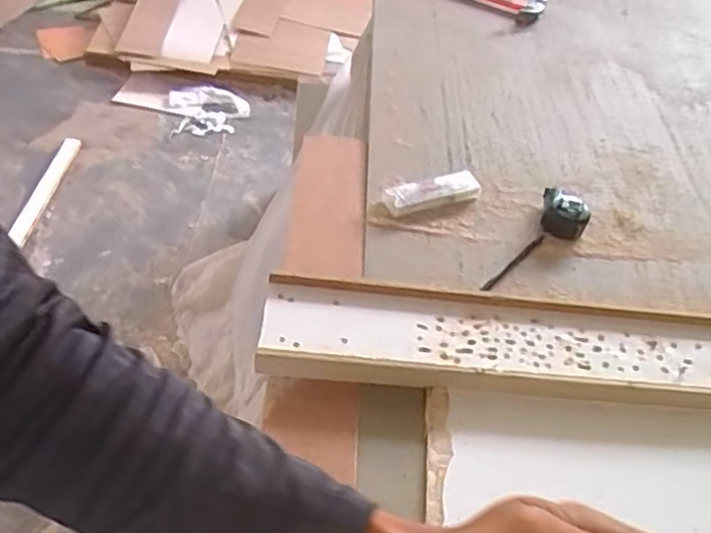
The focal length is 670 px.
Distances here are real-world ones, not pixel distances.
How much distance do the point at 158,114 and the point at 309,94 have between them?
30.03 inches

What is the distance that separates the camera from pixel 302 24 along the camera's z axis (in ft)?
7.560

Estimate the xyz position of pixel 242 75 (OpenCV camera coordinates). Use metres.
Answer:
(-0.373, -0.634, 2.243)

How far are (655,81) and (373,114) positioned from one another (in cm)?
45.3

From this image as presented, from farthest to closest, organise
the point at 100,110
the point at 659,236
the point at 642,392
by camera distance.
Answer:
1. the point at 100,110
2. the point at 659,236
3. the point at 642,392

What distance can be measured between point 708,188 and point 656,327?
0.291 metres

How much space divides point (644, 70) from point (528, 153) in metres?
0.345

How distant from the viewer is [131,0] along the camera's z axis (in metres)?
2.459

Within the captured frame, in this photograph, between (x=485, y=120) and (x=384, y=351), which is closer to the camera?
(x=384, y=351)

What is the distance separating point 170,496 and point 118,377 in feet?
0.206

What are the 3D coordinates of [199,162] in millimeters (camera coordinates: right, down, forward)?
(-462, -309, 2012)

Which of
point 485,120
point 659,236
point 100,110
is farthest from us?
point 100,110

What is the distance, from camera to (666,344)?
682mm

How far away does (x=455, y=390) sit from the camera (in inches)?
25.29

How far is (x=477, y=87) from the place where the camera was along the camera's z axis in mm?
1019

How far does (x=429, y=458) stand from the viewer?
0.602 metres

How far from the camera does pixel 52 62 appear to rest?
2.276 m

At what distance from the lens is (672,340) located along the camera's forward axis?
0.687m

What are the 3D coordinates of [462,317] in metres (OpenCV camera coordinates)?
(0.111, 0.053, 0.691)

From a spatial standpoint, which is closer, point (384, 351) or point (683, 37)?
point (384, 351)

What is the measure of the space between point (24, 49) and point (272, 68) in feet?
2.821

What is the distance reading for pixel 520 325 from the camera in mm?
688
